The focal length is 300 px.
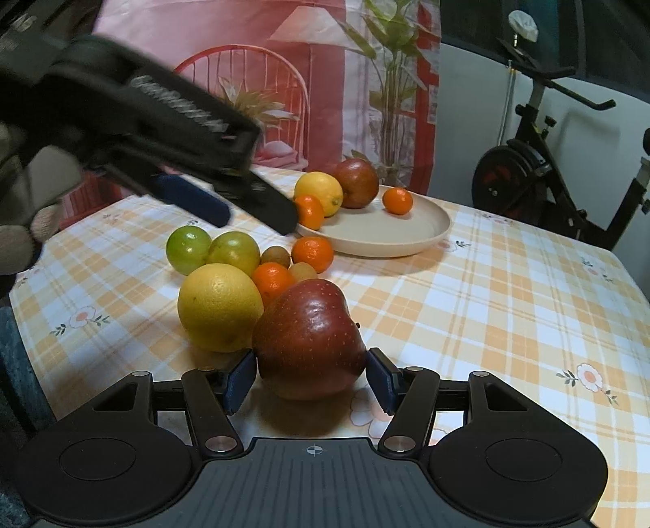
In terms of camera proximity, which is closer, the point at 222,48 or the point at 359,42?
the point at 222,48

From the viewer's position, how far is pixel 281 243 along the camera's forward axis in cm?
32.4

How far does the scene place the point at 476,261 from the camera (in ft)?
0.96

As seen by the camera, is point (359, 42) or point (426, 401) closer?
point (426, 401)

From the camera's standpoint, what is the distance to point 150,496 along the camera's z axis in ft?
0.12

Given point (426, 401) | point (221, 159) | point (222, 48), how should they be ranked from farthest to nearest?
point (222, 48) > point (221, 159) > point (426, 401)

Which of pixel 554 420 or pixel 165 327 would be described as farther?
pixel 165 327

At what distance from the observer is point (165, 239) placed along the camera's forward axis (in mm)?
339

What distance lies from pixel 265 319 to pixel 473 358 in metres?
0.15

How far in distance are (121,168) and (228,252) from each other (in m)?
0.11

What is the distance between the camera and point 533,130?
0.87 meters

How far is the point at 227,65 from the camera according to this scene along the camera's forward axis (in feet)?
1.92

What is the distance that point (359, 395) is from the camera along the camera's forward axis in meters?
0.17

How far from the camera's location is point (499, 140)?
4.159ft

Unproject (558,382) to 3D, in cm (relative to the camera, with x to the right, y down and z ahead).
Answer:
(17.8, 7.0, 15.5)

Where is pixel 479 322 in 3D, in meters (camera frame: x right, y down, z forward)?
(0.135, 0.030, 0.215)

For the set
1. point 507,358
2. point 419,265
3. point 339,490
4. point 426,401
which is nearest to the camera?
point 339,490

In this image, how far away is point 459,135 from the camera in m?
1.27

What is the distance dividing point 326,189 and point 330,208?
23 millimetres

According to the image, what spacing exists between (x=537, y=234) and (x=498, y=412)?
1.429 ft

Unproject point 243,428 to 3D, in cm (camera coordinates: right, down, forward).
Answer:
(-3.7, 7.8, 15.0)

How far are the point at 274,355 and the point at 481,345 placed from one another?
16.0 cm

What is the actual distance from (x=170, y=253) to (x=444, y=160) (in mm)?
1491
